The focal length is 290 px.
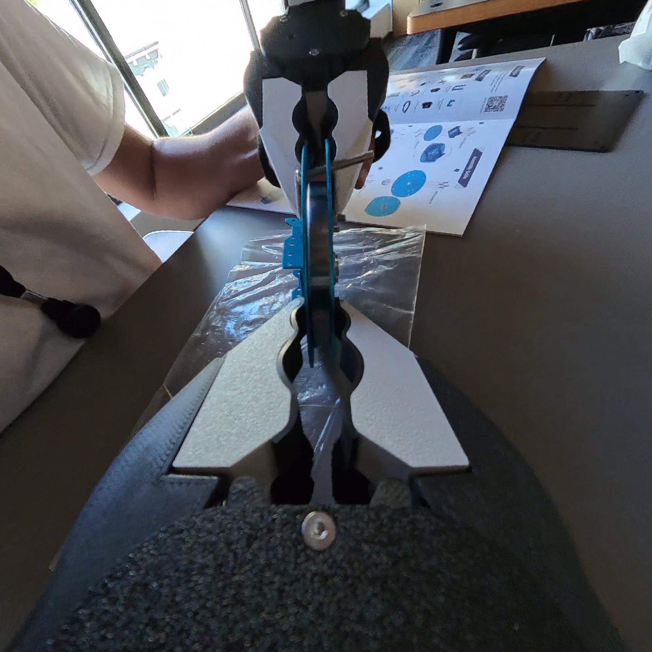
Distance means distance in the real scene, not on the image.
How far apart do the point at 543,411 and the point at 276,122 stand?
0.728ft

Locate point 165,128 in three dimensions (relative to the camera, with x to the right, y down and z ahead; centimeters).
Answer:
(-101.4, -124.9, 184.5)

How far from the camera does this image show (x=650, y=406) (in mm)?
142

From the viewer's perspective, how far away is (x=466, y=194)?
276mm

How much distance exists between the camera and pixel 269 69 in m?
0.191

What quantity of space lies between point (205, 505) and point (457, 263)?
0.751ft

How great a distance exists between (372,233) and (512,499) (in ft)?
0.813

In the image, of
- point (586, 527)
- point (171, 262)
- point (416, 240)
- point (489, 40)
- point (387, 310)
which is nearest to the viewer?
point (586, 527)

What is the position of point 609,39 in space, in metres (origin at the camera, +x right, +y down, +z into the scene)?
(0.397, -0.401, 0.413)

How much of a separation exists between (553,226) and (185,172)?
1.297ft

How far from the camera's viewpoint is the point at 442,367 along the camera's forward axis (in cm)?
17.8

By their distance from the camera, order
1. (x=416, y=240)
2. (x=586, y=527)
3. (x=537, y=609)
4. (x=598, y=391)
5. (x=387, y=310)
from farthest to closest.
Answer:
1. (x=416, y=240)
2. (x=387, y=310)
3. (x=598, y=391)
4. (x=586, y=527)
5. (x=537, y=609)

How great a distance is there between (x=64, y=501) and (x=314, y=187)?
0.788 feet

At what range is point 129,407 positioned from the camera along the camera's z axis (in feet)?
0.697

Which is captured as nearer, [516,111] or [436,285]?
[436,285]

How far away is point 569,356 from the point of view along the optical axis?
0.165 m

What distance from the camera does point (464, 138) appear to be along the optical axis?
1.090 feet

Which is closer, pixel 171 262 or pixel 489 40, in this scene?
pixel 171 262

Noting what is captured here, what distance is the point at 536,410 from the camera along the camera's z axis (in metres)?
0.152

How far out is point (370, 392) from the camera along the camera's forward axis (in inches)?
3.22

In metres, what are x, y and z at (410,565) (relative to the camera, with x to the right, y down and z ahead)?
(0.013, 0.038, 0.045)

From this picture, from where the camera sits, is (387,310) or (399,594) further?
(387,310)

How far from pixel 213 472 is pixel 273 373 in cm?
3.3
